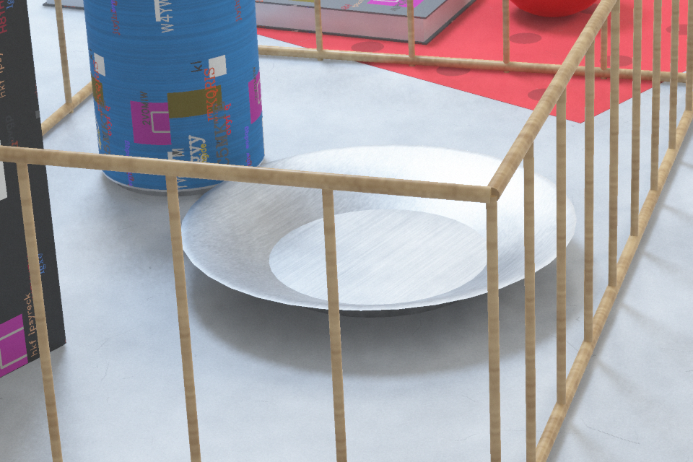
Which is nearest the camera out of the surface at 331,22 and the plate at 371,232?

The plate at 371,232 is nearer the lens.

Can you tell how far the surface at 79,460 is from the camera in millimeters?

The camera is 693 mm from the surface at 79,460.

Depth to the surface at 58,242, please. In millimeters, please.

Around 855 mm.

In the actual world, the plate at 371,232 is how far from the surface at 58,242 in millimeters?

About 131 mm, straight-line.

At what distance from the camera does the surface at 195,233 appear in millimeters?

Somewhere near 814 mm.

Distance of the surface at 689,7 from the lens in millimeters?

921 mm from the camera.

